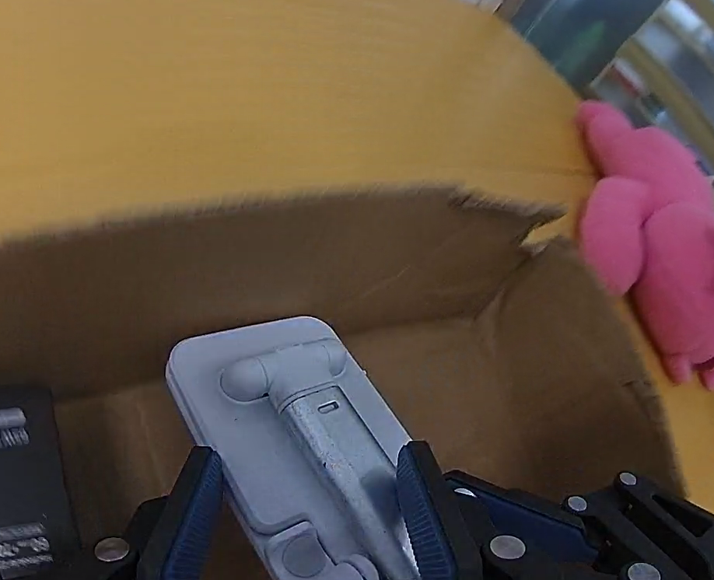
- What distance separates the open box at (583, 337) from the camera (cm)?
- 19.8 cm
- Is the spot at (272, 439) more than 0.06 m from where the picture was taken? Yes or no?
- Yes
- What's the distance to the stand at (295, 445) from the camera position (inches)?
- 4.9 in
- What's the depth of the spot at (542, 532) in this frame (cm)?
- 12.5 cm
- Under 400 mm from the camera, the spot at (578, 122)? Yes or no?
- No
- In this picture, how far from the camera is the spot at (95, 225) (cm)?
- 10.0 cm
